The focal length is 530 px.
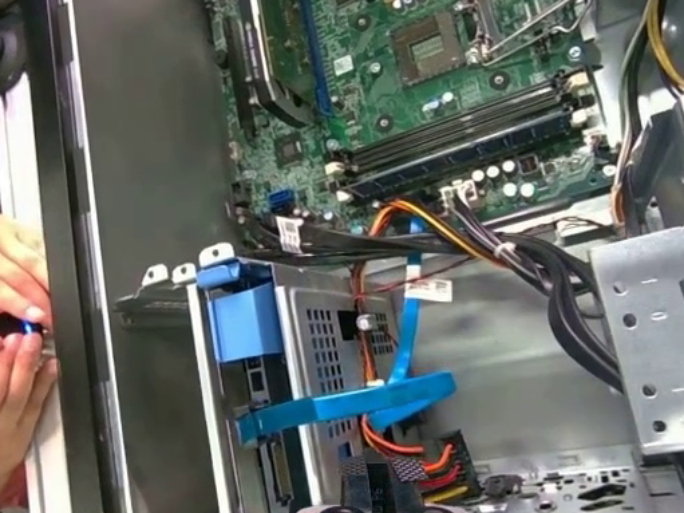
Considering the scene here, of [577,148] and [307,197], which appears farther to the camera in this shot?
[307,197]

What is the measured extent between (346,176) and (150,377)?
0.17m

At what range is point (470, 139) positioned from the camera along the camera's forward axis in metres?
0.33

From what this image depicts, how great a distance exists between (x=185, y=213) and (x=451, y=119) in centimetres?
17.2

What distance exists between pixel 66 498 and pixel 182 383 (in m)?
0.27

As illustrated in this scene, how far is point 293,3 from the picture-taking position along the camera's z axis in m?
0.36

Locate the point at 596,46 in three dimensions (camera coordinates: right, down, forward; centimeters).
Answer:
(14.8, -12.2, 31.0)

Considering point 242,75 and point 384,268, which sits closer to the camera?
point 384,268

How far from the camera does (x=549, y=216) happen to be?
12.08 inches

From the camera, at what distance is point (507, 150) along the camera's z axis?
0.31 meters

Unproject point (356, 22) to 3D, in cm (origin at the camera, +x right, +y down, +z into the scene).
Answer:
(1.0, -16.0, 36.9)

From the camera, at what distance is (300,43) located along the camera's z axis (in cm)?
35.5

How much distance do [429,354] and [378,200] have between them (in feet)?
0.34

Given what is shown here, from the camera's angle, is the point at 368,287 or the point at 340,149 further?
the point at 340,149

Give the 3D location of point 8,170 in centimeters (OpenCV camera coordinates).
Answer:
(-34.0, -8.7, 54.3)

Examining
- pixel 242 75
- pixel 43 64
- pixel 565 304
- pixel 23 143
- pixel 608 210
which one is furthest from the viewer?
pixel 23 143

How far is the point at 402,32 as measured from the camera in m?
0.35

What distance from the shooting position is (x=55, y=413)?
475 millimetres

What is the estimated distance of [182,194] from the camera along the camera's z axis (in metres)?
0.33

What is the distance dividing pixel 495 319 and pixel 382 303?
7.3 cm

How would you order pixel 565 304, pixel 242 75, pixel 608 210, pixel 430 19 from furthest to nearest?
pixel 242 75 > pixel 430 19 > pixel 608 210 > pixel 565 304

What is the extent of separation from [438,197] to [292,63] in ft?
0.41

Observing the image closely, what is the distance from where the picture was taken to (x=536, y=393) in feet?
1.02
